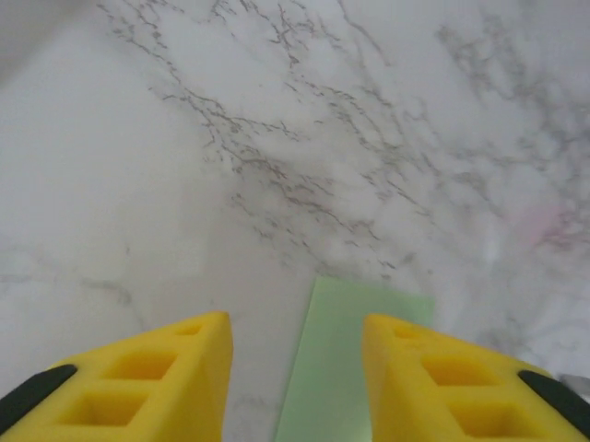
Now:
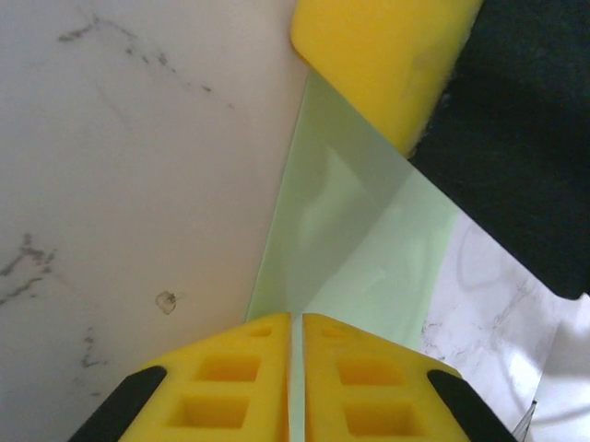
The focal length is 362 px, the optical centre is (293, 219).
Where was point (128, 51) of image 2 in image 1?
[250, 402]
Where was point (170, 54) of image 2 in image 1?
[263, 398]
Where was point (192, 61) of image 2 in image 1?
[271, 398]
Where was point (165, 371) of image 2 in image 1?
on the gripper
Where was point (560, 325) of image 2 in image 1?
out of view
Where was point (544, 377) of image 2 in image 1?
out of view
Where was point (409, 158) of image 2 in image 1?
moved
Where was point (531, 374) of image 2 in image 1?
out of view
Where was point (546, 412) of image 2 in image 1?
out of view
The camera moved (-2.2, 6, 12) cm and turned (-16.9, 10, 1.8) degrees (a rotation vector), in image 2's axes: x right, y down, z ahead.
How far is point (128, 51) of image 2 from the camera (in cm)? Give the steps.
Match in image 1: (250, 402)
Lens distortion: small
Without the rotation = (250, 402) rotated by (16.9, -10, -1.8) degrees = (195, 288)
Disparity in y = 288 - 51 = 237 px
Pixels from centre = 288 - 219 = 69 px
Depth = (focal length * move down - pixels from centre * move ahead) / disparity = (362 * 6 - 69 * 12) / 237 = (2172 - 828) / 237 = 1344 / 237 = 5.7 cm
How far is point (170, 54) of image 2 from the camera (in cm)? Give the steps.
Match in image 1: (263, 398)
Lens distortion: small
Without the rotation = (263, 398) rotated by (16.9, -10, -1.8) degrees = (207, 284)
Disparity in y = 284 - 54 = 230 px
Pixels from centre = 284 - 219 = 65 px
Depth = (focal length * move down - pixels from centre * move ahead) / disparity = (362 * 6 - 65 * 12) / 230 = (2172 - 780) / 230 = 1392 / 230 = 6.1 cm
